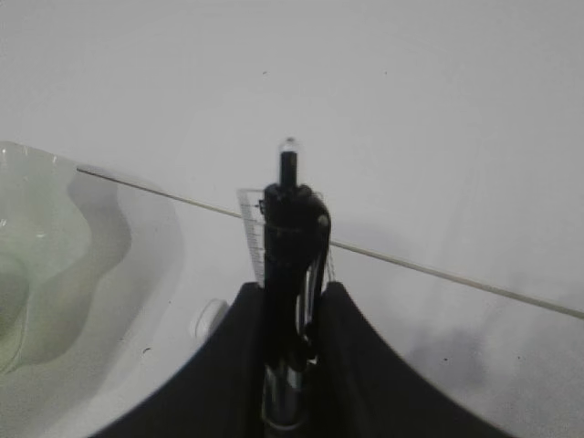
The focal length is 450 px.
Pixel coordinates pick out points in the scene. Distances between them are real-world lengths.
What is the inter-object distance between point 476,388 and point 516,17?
1.210 feet

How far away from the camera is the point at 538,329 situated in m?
0.24

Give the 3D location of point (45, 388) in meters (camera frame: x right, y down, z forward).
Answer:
(-0.147, 0.110, 0.266)

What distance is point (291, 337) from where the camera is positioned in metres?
0.11

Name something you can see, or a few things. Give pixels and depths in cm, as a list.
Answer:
- black click pen (291, 265): 10.8 cm

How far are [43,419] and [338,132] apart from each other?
28.0 centimetres

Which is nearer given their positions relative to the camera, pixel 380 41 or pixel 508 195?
pixel 508 195

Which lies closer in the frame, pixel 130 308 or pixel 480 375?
pixel 480 375

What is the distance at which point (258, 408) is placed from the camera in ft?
0.30

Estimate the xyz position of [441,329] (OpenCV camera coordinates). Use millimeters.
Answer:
(83, 72, 253)

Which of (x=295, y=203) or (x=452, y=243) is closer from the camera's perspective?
(x=295, y=203)

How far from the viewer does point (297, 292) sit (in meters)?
0.11

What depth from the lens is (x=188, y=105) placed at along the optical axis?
0.43 metres

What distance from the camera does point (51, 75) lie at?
1.645 feet

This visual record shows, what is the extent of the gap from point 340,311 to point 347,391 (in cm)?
2.6

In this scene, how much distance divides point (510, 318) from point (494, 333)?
0.046 ft

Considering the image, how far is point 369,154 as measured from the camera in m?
0.35

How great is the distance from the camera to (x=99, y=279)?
31.2 centimetres
